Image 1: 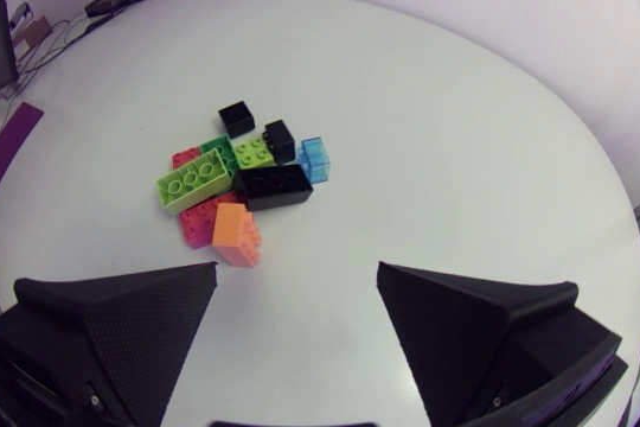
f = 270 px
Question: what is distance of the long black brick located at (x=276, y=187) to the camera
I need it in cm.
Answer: 22.2 cm.

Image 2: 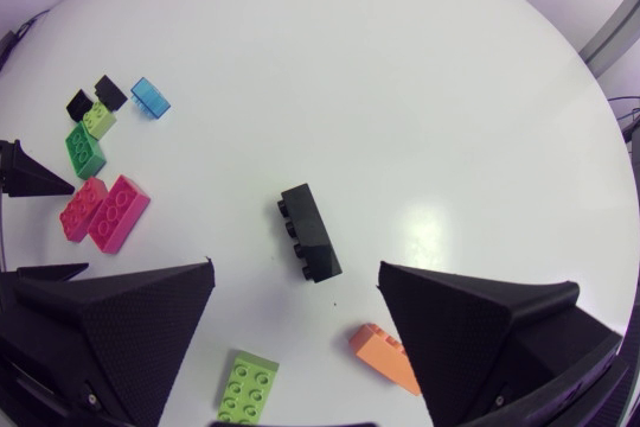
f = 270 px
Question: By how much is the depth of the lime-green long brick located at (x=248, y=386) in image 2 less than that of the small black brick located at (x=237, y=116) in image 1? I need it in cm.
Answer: 11.7 cm.

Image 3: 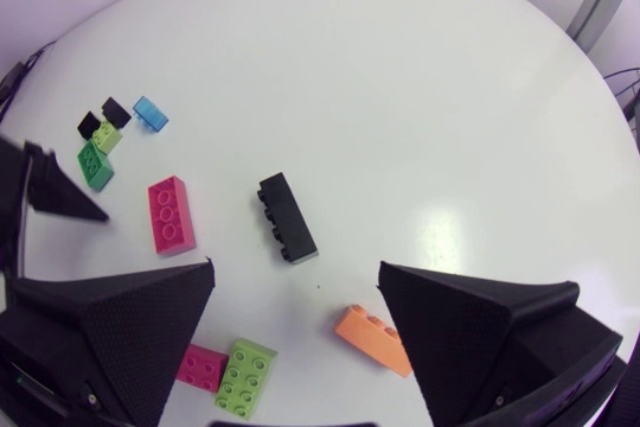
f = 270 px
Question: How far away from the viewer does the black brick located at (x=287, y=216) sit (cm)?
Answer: 18.7 cm.

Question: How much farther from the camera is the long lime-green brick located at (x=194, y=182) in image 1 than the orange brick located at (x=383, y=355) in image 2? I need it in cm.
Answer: 7.0 cm.

